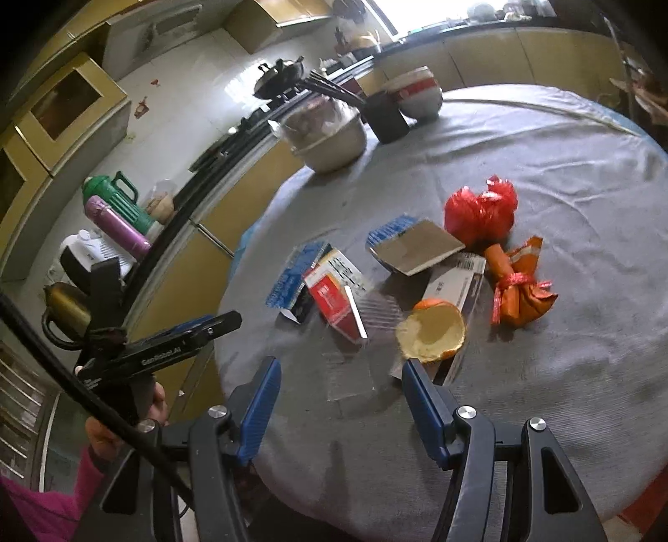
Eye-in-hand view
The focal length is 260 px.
(1) distance camera the red bag at (480, 213)
[cm]
Solution: 18.4 cm
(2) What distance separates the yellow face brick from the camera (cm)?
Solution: not in this picture
(3) i need the depth for the spot at pixel (357, 272)
[cm]
Solution: 21.9 cm
(4) Give a pixel on the red box, and its distance along the optical axis in cm.
Solution: (334, 298), 21.6 cm
(5) Estimate depth: the orange wrapper at (518, 288). [cm]
Solution: 15.2 cm
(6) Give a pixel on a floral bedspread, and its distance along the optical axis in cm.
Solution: not found
